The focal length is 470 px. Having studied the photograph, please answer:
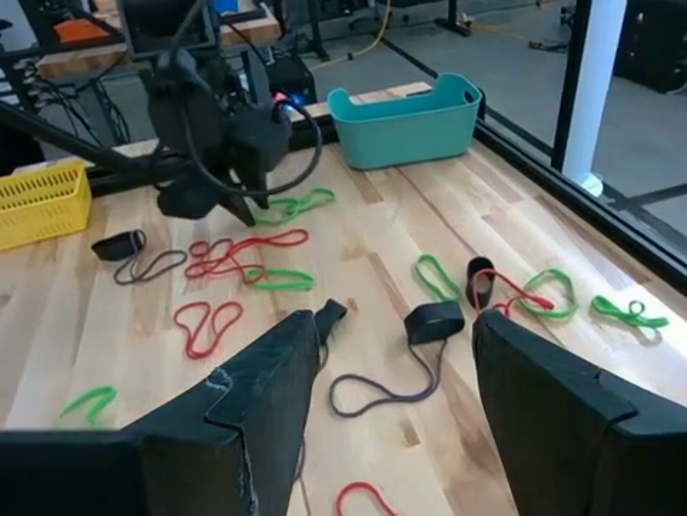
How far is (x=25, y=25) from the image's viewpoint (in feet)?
4.830

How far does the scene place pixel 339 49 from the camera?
361.7 cm

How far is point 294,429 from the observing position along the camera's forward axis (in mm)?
85

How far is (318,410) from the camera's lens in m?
0.359

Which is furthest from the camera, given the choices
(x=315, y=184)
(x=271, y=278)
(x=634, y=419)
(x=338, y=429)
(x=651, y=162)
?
(x=651, y=162)

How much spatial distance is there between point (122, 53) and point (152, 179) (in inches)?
28.01

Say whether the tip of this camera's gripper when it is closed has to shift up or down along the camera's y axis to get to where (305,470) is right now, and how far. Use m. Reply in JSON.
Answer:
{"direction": "down", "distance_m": 0.129}

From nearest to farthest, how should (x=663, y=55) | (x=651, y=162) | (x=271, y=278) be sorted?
(x=271, y=278) → (x=651, y=162) → (x=663, y=55)

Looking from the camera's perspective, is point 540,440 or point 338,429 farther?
point 338,429

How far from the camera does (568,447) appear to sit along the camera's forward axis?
2.67 inches

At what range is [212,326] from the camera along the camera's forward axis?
442 mm

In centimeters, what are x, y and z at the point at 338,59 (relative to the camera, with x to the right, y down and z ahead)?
(-3.5, -146.0, 341.4)

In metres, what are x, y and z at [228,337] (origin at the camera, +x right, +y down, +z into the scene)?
(-0.105, 0.073, 0.429)

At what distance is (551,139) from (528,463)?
238.1 cm

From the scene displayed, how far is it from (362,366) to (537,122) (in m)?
2.320

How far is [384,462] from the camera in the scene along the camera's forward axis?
32.1 centimetres

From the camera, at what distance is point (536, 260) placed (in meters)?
0.456

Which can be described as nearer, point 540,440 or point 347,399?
point 540,440

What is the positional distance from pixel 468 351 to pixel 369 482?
13.4 centimetres

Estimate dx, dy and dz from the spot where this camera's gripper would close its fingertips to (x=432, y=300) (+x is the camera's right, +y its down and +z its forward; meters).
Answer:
(0.070, 0.021, 0.324)

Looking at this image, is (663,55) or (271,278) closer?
(271,278)

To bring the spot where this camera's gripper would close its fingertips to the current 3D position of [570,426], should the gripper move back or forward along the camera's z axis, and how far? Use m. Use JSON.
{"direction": "back", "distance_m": 0.042}

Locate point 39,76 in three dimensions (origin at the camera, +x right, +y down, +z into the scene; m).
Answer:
(-0.821, -0.489, 1.268)

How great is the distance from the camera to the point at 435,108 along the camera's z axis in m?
0.723

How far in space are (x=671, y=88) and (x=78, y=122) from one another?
2.981 meters

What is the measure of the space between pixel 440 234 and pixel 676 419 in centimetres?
45.6

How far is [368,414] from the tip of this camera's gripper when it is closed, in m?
0.262
